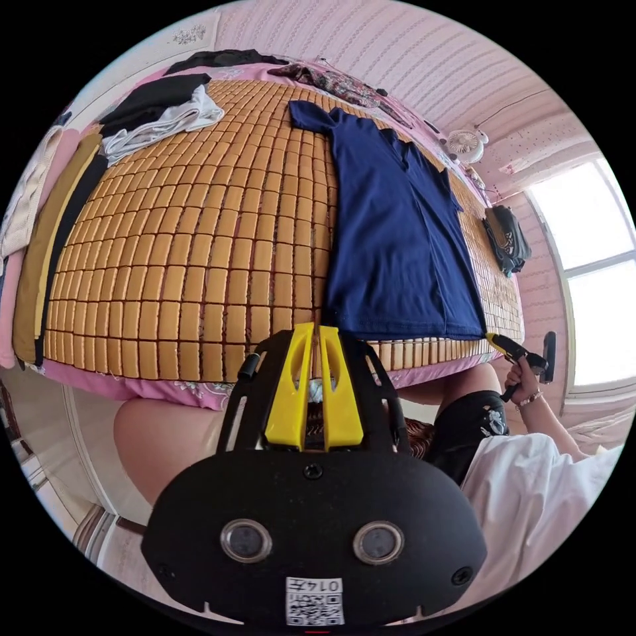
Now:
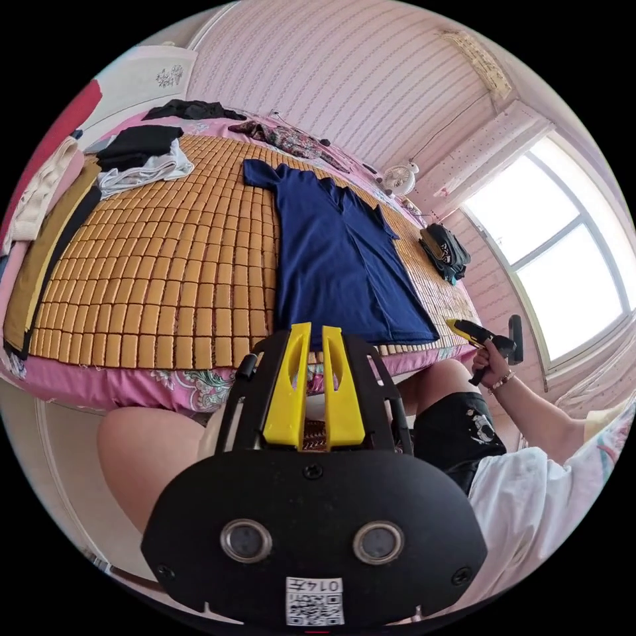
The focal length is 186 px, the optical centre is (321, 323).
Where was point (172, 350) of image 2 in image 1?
[198, 358]
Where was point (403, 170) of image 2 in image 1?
[470, 136]
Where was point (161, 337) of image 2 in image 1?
[184, 343]
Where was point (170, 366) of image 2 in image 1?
[197, 377]
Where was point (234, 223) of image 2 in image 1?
[277, 183]
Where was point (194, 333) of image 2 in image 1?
[224, 338]
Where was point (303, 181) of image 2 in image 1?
[361, 129]
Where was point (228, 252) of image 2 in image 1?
[267, 223]
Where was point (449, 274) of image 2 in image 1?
[507, 266]
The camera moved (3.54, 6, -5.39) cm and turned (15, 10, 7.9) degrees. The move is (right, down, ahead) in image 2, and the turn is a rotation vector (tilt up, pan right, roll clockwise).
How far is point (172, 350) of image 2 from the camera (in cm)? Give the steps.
Match in image 1: (198, 358)
Lens distortion: too large to triangulate
Depth: about 17.5 cm
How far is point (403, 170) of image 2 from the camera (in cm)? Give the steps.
Match in image 1: (470, 136)
Lens distortion: too large to triangulate
Depth: about 96.5 cm
